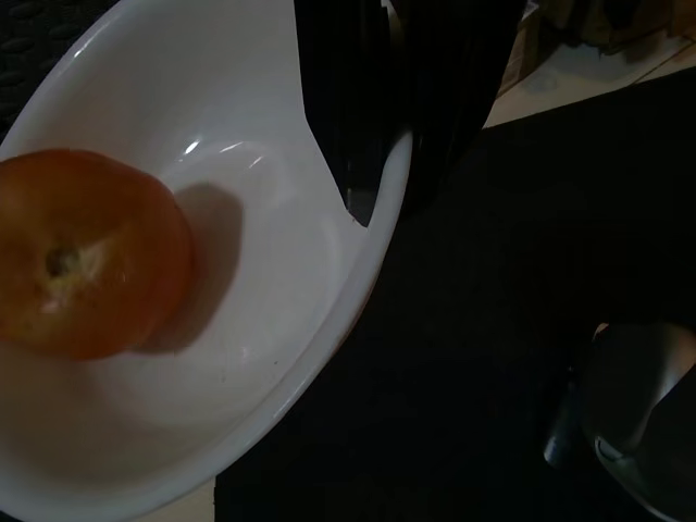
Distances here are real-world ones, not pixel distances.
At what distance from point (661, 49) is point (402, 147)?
657 millimetres

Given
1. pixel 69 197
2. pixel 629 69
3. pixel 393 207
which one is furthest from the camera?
pixel 629 69

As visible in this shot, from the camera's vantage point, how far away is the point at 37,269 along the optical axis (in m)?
0.135

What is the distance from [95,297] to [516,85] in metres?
0.611

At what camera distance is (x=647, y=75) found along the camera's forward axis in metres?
0.541

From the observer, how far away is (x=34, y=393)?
129mm

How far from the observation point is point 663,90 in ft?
1.747

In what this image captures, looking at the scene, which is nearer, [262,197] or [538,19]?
[262,197]

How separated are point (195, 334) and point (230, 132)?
0.074 meters

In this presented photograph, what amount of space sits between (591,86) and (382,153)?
0.614 meters

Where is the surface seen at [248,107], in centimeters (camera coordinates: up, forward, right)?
(5.8, 15.4, -3.5)

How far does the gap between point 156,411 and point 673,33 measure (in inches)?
26.63

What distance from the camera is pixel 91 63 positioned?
0.154 metres

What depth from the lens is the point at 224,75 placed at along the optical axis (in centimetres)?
15.4

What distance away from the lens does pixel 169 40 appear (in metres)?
0.151

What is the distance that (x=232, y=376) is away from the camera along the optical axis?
0.129 meters

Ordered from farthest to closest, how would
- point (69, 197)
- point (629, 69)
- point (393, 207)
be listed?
point (629, 69) → point (69, 197) → point (393, 207)

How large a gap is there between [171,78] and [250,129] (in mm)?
36

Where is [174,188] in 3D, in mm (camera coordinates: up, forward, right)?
(31, 163, -65)

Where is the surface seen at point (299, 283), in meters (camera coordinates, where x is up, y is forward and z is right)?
(-0.004, 0.129, -0.014)

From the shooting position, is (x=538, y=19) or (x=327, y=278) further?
(x=538, y=19)

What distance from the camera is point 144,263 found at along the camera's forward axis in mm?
125

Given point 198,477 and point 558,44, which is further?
point 558,44
